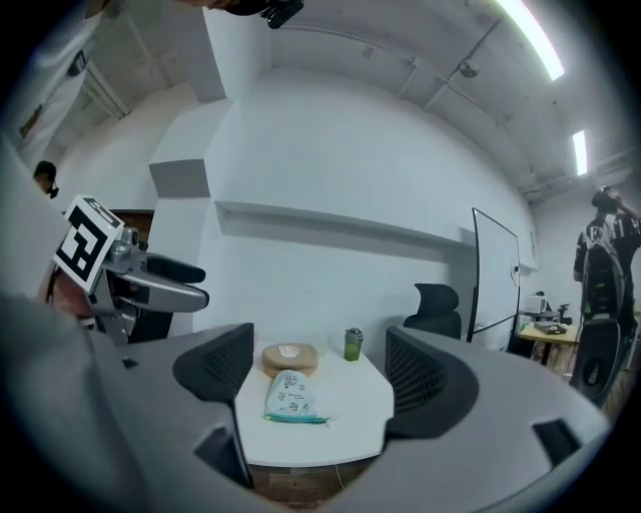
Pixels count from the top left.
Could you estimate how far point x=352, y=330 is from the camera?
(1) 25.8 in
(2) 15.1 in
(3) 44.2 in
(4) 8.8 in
(1)
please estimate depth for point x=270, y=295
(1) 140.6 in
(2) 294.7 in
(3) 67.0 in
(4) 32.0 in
(4)
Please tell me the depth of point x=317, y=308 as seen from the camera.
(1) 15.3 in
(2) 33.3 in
(2)
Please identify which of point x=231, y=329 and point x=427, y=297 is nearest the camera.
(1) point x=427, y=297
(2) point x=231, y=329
(2)
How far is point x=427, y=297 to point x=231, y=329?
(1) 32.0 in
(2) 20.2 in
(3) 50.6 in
(1)
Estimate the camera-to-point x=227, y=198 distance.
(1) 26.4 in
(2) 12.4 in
(1)
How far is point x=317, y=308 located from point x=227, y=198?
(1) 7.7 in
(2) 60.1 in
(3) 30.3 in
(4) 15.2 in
(3)
